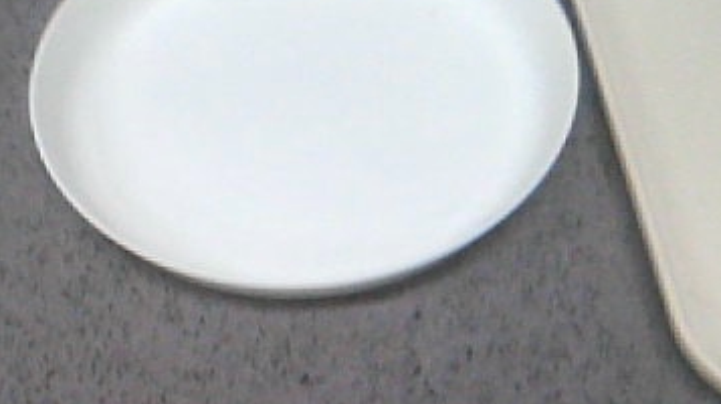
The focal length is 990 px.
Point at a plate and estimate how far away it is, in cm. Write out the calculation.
Location: (301, 89)
Edges: (31, 92), (576, 92)
Size in the image = 576 − 31 = 545 px
Real size ≈ 18.0 cm
Distance from the camera = focal length × real size / size in the image = 990 × 18.0 / 545 = 32.7 cm
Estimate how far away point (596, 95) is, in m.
0.34
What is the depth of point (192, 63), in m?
0.37
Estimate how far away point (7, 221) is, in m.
0.33
